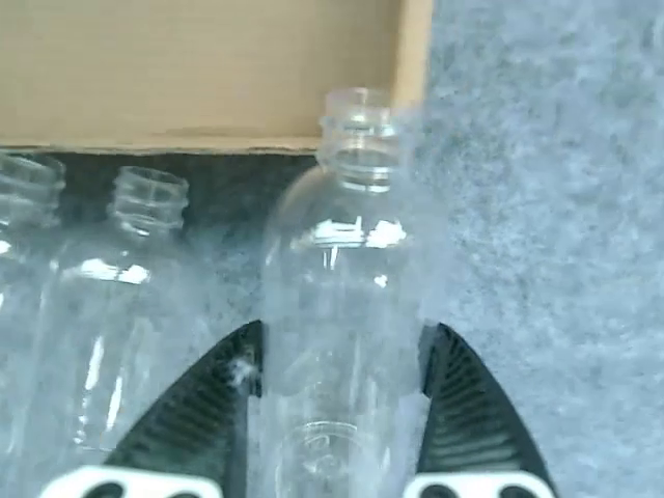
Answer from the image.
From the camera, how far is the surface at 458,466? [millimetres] Roughly 80 millimetres.
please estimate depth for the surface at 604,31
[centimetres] Roughly 12.5 centimetres from the viewpoint.
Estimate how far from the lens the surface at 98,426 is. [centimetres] Approximately 16.9 centimetres.
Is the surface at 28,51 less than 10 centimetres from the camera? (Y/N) N
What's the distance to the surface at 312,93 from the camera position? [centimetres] The camera is 13.5 centimetres from the surface at 312,93.
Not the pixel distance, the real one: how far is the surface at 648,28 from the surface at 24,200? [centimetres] Around 17.4 centimetres, point to point.
